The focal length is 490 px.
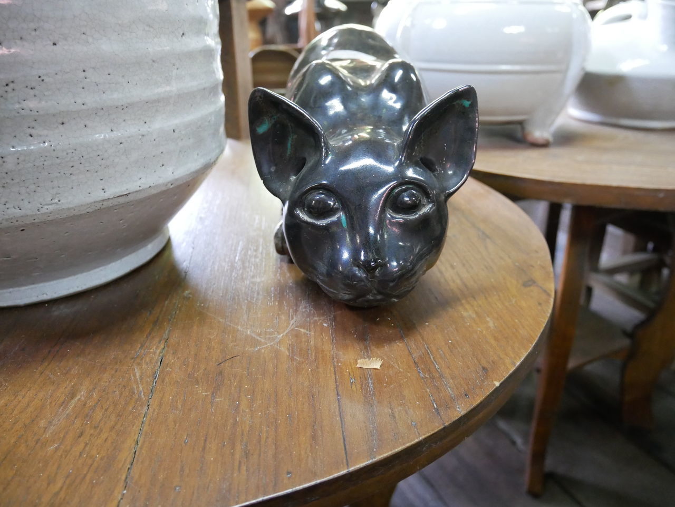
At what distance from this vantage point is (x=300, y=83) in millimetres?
461

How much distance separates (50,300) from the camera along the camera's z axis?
397 mm

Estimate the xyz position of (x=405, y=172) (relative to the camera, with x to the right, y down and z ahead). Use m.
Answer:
(0.05, -0.06, 0.35)

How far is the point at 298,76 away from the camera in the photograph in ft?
1.61

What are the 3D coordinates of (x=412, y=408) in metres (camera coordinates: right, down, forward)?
(0.04, 0.09, 0.29)

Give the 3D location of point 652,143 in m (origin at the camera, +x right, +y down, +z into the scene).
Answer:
(0.48, -0.17, 0.75)

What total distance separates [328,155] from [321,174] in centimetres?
2

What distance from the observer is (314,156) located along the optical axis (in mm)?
373

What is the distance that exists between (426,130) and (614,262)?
1151mm

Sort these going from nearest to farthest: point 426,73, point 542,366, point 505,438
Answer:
point 426,73, point 542,366, point 505,438

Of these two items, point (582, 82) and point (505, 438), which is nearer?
point (582, 82)

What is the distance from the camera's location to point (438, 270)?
0.45 meters

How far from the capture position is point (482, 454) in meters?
0.97

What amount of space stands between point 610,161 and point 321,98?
454 millimetres

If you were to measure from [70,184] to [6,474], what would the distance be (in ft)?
0.55

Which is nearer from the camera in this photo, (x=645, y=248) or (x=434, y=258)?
(x=434, y=258)

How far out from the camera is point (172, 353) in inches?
13.5

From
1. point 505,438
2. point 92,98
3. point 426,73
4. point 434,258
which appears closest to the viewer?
point 92,98

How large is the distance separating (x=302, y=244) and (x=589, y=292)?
1.23 metres

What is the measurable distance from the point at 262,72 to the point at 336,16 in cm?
65

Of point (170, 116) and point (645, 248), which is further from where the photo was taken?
point (645, 248)

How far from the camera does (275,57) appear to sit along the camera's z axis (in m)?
1.17

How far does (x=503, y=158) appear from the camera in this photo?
705 mm
